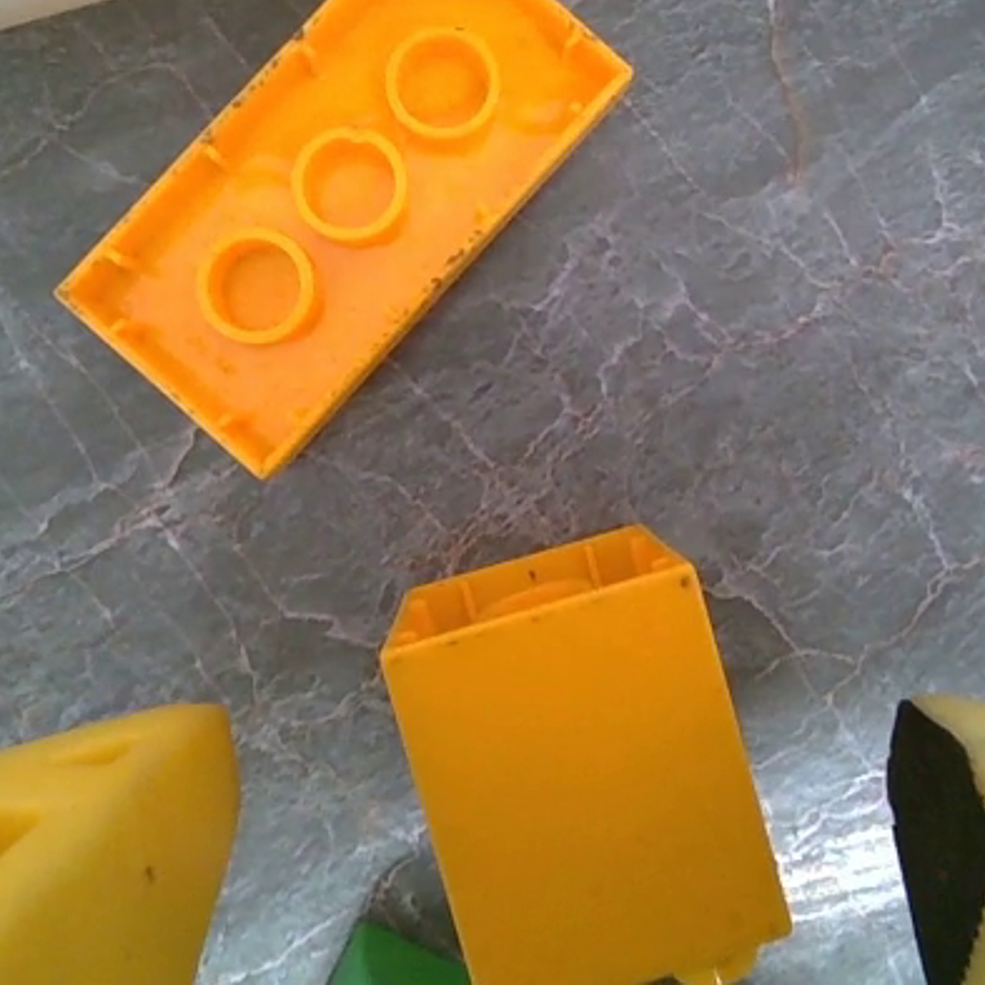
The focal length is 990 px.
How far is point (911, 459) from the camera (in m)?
0.13
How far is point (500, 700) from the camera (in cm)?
9.4
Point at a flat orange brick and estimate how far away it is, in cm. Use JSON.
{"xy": [344, 181], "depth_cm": 11.6}
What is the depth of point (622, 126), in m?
0.13
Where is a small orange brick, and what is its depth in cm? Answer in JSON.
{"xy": [585, 763], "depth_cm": 9.4}
